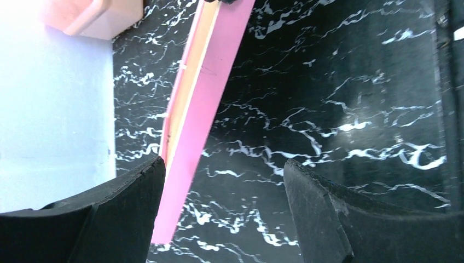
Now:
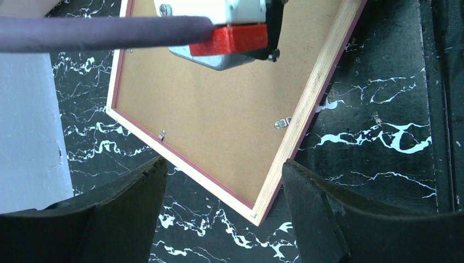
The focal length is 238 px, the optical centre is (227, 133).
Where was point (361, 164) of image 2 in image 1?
[384, 176]
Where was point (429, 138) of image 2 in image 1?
[443, 157]
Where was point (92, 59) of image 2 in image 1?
[151, 74]
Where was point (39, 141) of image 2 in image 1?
[94, 139]
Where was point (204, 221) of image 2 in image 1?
[239, 219]
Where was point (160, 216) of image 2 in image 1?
[197, 213]
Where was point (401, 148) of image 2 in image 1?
[418, 164]
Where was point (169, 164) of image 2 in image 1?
[210, 167]
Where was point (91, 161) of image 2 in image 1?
[138, 161]
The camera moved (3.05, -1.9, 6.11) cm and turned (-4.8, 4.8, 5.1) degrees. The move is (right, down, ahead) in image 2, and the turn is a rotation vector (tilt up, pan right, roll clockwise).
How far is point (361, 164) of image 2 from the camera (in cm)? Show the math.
Match in image 1: (384, 176)
Lens distortion: small
With the camera's turn undone = (384, 176) rotated by (4.8, -4.8, -5.1) degrees = (358, 142)
Parallax in y = 142 − 164 = -22 px
Pixels from centre = 142 − 133 = 9 px
Depth = (focal length × move down − pixels from centre × move ahead) / parallax = (238 × (-1.9) − 9 × 6.11) / (-22) = (-452.2 − 54.99) / (-22) = -507.19 / (-22) = 23.1 cm
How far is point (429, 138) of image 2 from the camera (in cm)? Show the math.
Match in image 1: (443, 157)
Lens distortion: small
With the camera's turn undone = (443, 157) rotated by (4.8, -4.8, -5.1) degrees = (409, 119)
Parallax in x = 409 − 429 = -20 px
Pixels from centre = 409 − 227 = 182 px
Depth = (focal length × move right − pixels from centre × move ahead) / parallax = (238 × 3.05 − 182 × 6.11) / (-20) = (725.9 − 1112.02) / (-20) = -386.12 / (-20) = 19.3 cm
